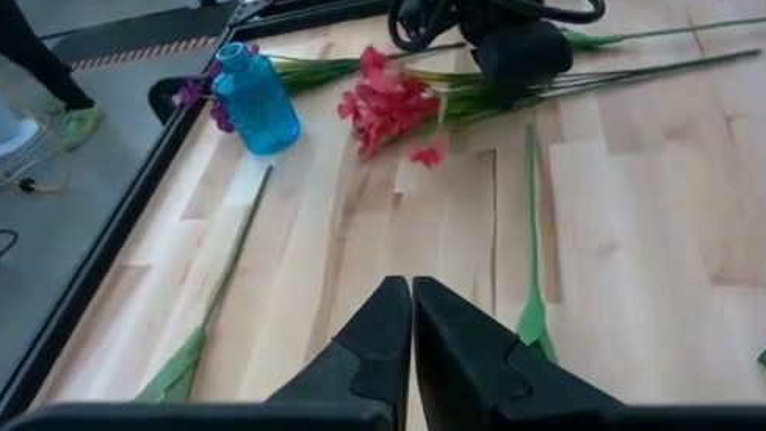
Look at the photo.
1. Gust hitting the blue vase on its outward-facing side: would it move left or right in the photo?
A. right
B. left
A
2. Does the blue vase fall inside the right half of the frame?
A. no
B. yes
A
